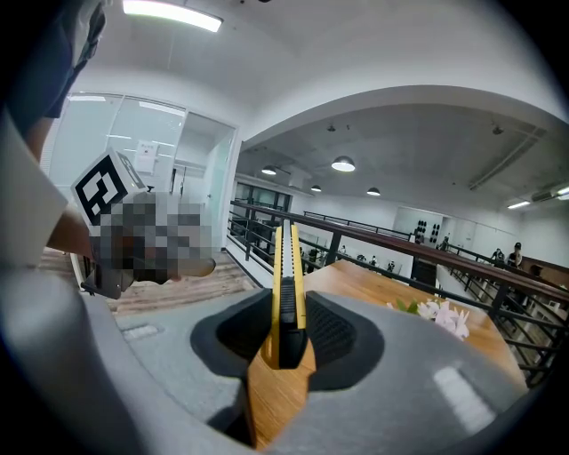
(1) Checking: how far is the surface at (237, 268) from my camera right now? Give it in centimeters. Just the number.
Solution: 196.8
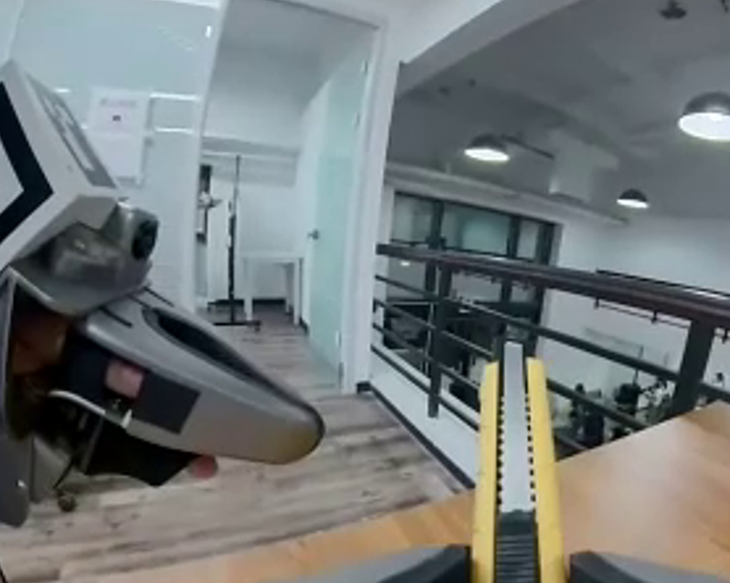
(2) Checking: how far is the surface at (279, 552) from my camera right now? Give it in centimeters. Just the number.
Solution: 30.7
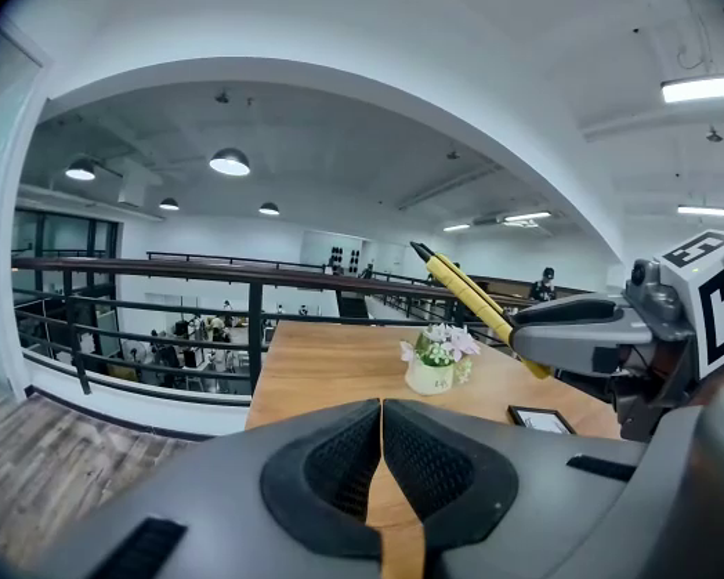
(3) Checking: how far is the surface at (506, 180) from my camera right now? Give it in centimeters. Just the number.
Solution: 362.6
